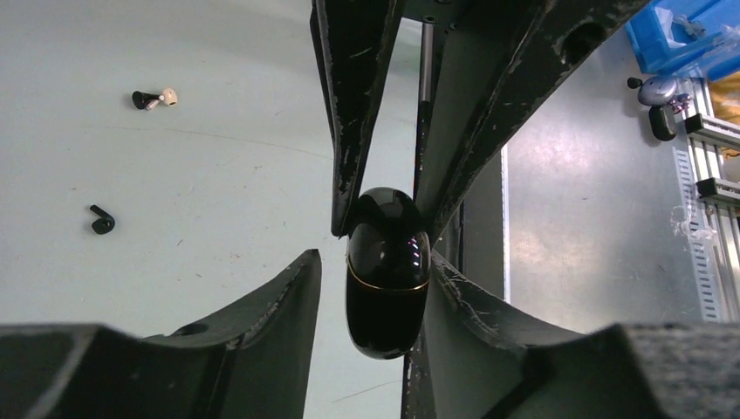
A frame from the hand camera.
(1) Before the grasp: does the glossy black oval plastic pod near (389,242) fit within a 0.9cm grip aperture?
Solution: no
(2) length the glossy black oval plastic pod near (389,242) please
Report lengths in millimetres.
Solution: It's 50mm long.
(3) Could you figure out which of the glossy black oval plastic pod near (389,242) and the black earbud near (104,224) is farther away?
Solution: That's the black earbud.
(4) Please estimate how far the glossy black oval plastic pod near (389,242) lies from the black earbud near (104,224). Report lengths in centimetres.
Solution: Approximately 35.2cm.
